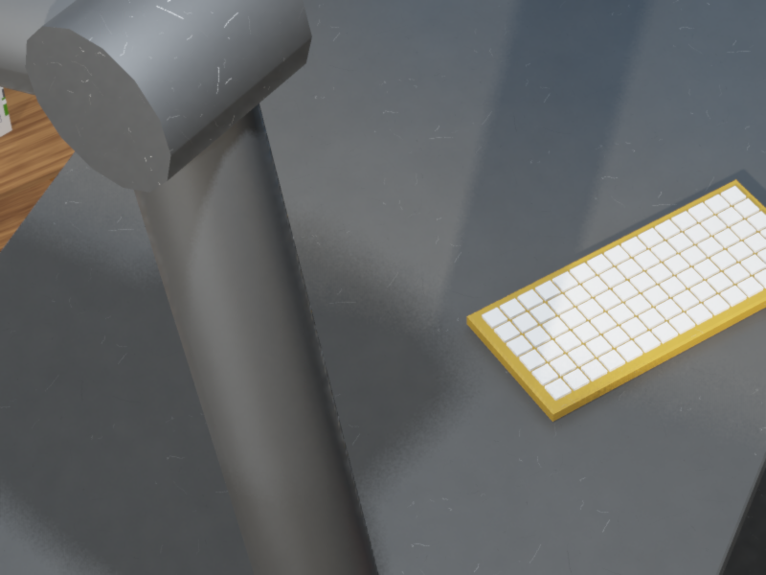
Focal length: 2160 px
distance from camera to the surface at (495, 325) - 6.2 ft.
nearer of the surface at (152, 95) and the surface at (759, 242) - The surface at (152, 95).
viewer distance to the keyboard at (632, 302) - 6.2 ft.
